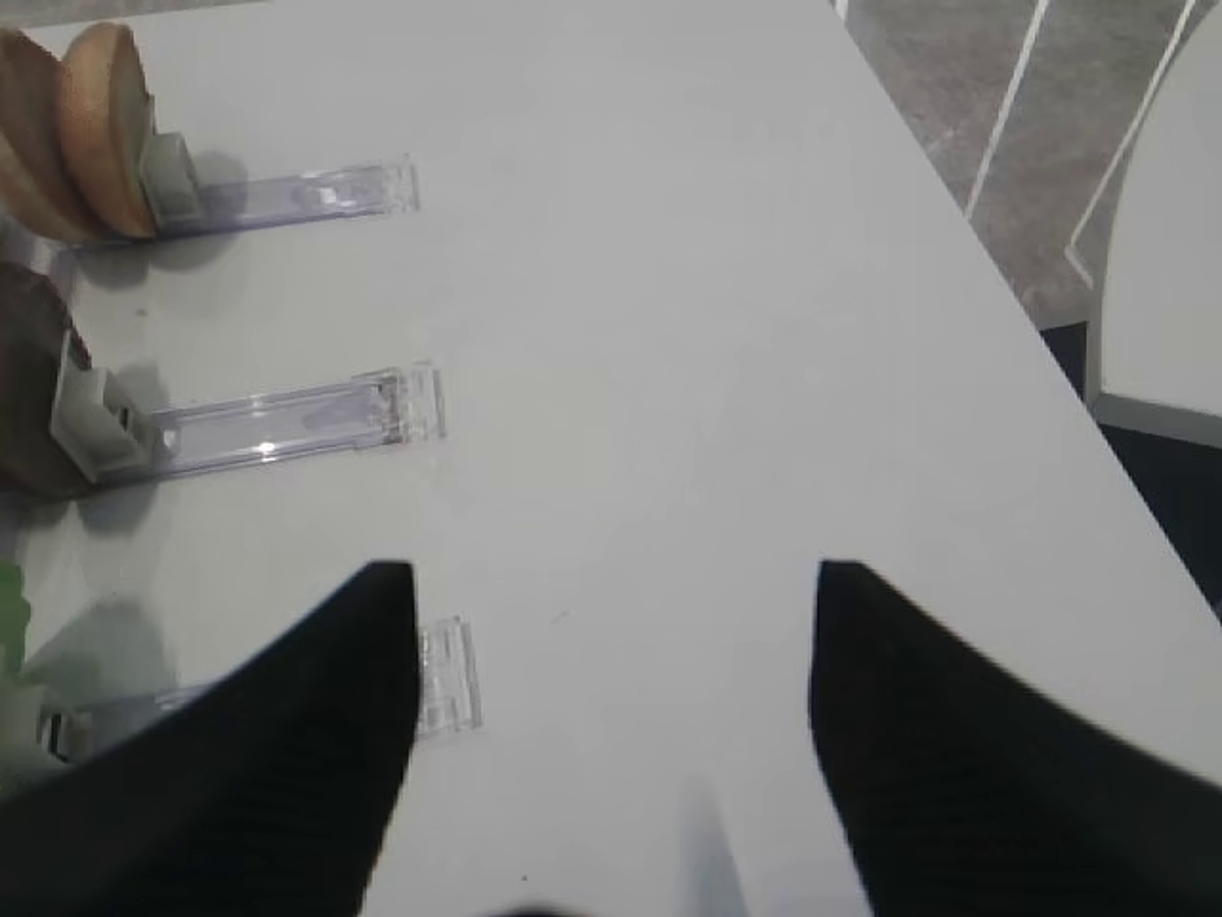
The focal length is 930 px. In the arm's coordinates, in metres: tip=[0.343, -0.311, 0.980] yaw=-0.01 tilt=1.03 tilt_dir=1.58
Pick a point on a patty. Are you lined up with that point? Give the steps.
Patty: pixel (31, 383)
Spot straight below the gripper: below the image
Offset right in the image ≈ -0.215 m
Offset up in the image ≈ 0.164 m
Image right, in the arm's axes = (cos(yaw), sin(yaw)) = (cos(-0.01), sin(-0.01)) = (1.000, -0.010)
Image up, in the arm's axes = (-sin(yaw), cos(yaw)) = (0.010, 1.000)
Move = offset right × image right + offset up × image up = -0.215 × (1.000, -0.010) + 0.164 × (0.010, 1.000) = (-0.213, 0.166) m
Target = tip + move = (0.343, -0.311) + (-0.213, 0.166) = (0.130, -0.145) m
Length of the move = √((-0.213)² + 0.166²) = 0.270 m
Lined up (within 0.02 m)? 0.270 ≥ 0.02, so no
